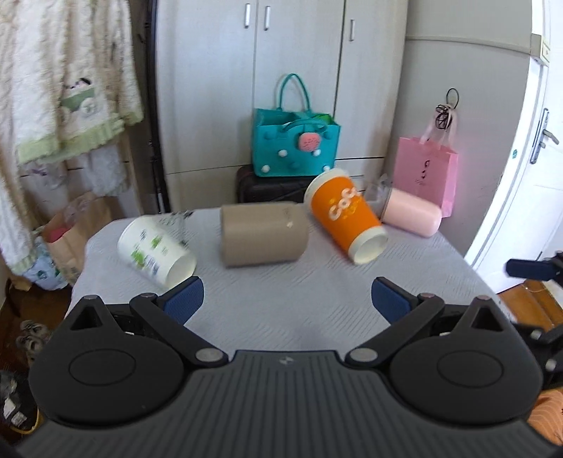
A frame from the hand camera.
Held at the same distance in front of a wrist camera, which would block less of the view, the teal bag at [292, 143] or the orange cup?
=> the orange cup
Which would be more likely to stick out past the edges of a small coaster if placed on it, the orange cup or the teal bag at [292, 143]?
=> the teal bag
